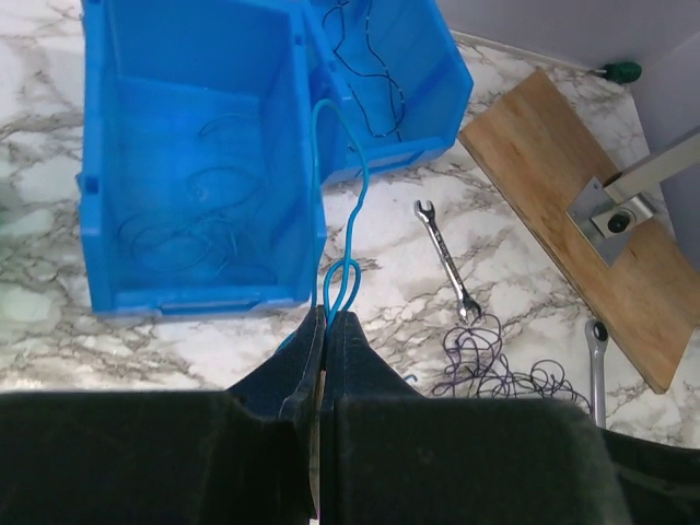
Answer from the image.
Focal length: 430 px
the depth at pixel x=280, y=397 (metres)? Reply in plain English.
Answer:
Pixel x=280, y=397 has a depth from the camera of 0.074 m.
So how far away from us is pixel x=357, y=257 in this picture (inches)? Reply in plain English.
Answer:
The range from the camera to pixel x=357, y=257 is 17.2 in.
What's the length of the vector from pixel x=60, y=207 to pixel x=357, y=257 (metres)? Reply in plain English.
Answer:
Pixel x=357, y=257 lies at a distance from pixel x=60, y=207 of about 0.260 m.
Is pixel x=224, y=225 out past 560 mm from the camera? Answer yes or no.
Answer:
no
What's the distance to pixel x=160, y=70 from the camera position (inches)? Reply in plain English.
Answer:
The z-distance from the camera to pixel x=160, y=70 is 14.9 in.
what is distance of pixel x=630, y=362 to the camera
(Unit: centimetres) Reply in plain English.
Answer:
Looking through the camera, pixel x=630, y=362 is about 56.3 cm away.
